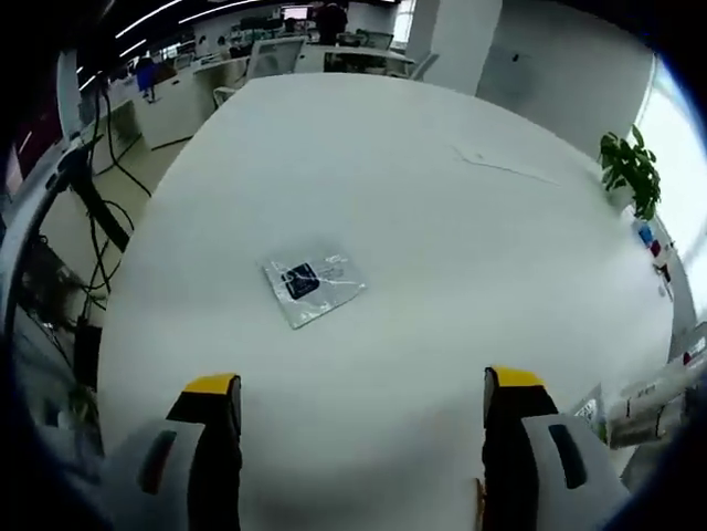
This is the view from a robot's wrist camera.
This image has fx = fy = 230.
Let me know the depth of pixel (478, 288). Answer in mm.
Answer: 184 millimeters from the camera.
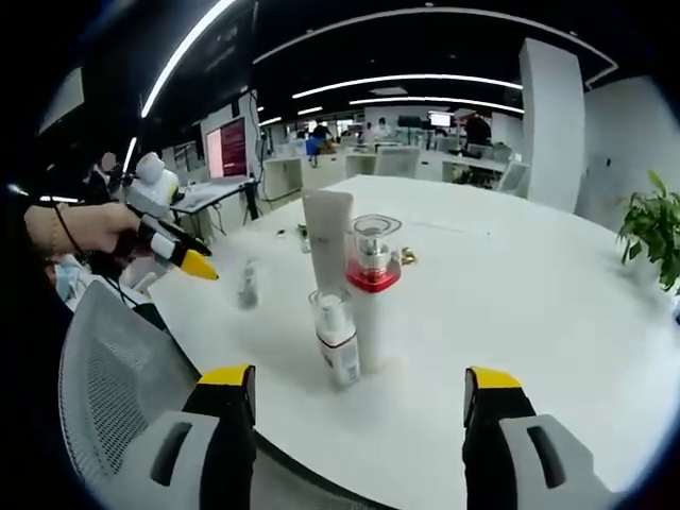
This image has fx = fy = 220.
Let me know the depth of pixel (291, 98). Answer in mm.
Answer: 4426 millimeters from the camera.
